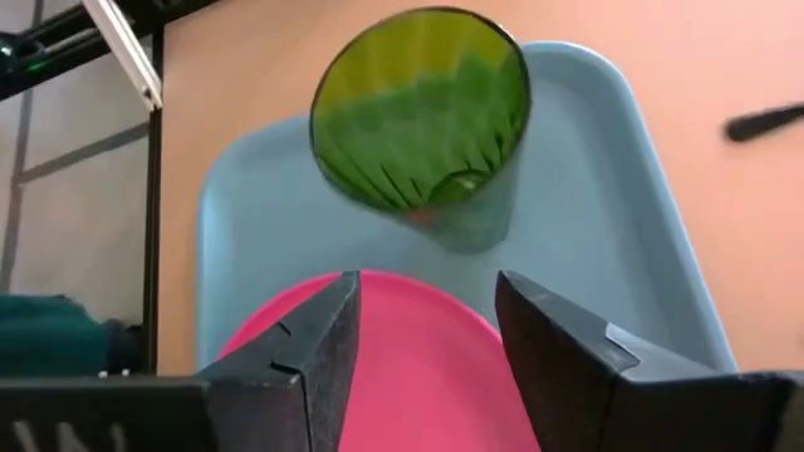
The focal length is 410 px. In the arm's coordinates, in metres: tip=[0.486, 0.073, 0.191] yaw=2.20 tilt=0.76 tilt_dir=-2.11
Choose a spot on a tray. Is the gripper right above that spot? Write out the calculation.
Tray: pixel (598, 244)
Going straight down, the gripper lands at: (512, 336)
Offset right in the image ≈ 0.060 m
Offset up in the image ≈ 0.057 m
Image right, in the arm's axes = (cos(yaw), sin(yaw)) = (cos(2.20), sin(2.20)) = (-0.589, 0.808)
Image up, in the arm's axes = (-sin(yaw), cos(yaw)) = (-0.808, -0.589)
Move = offset right · image right + offset up · image up = 0.060 · (-0.589, 0.808) + 0.057 · (-0.808, -0.589) = (-0.081, 0.015) m
New position = tip + move = (0.486, 0.073) + (-0.081, 0.015) = (0.405, 0.088) m
Distance to move = √((-0.081)² + 0.015²) = 0.082 m
Lined up (within 0.02 m)? 0.082 ≥ 0.02, so no
